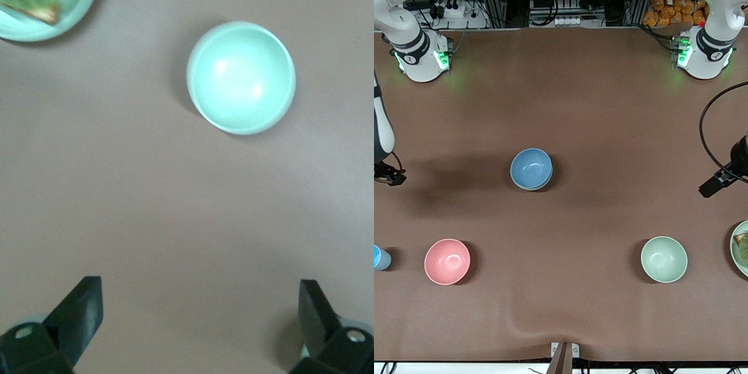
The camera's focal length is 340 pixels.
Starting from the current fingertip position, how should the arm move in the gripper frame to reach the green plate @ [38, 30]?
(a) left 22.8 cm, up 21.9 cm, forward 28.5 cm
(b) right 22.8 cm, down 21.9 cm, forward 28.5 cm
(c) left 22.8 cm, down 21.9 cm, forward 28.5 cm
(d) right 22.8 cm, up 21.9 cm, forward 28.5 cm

a

